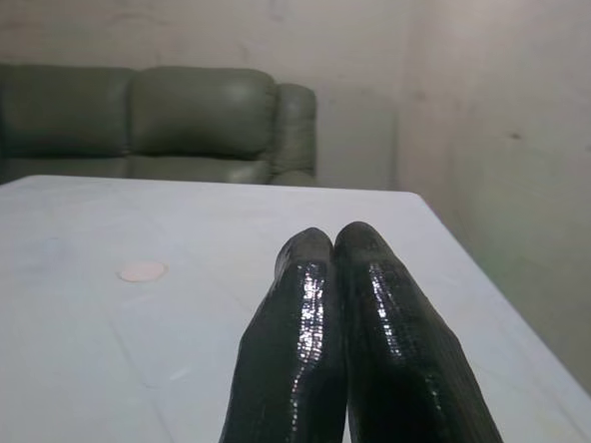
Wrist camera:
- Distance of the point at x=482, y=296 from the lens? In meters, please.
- 0.410 meters or so.
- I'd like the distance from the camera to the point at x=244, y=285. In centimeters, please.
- The point at x=244, y=285 sits about 40.9 centimeters away.
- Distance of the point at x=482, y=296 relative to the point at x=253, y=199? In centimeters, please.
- roughly 48.1 centimeters
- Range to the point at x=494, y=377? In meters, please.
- It's about 0.294 meters away.
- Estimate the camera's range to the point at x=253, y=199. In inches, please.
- Around 31.0 inches.
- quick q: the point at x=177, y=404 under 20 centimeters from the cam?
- nope
